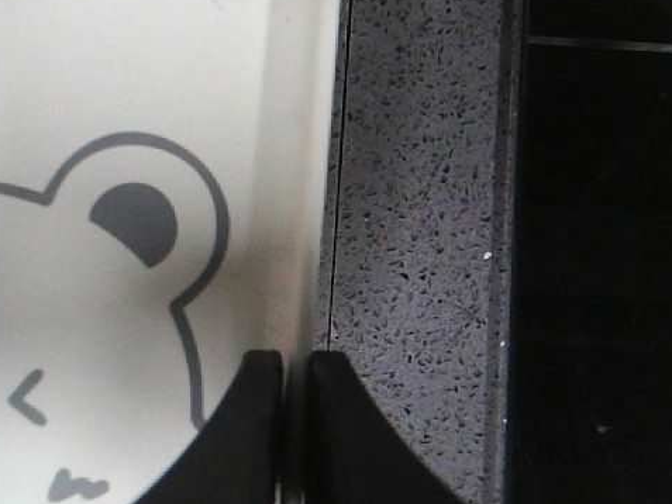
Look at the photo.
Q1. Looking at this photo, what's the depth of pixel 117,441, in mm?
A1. Approx. 134 millimeters

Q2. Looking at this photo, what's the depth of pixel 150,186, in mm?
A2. Approx. 135 millimeters

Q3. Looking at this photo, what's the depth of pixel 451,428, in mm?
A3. Approx. 236 millimeters

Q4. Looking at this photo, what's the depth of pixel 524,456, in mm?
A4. Approx. 232 millimeters

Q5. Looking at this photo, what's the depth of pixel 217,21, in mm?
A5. Approx. 137 millimeters

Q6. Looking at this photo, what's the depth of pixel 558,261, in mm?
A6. Approx. 238 millimeters

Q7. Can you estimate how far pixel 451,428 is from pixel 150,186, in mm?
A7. Approx. 145 millimeters

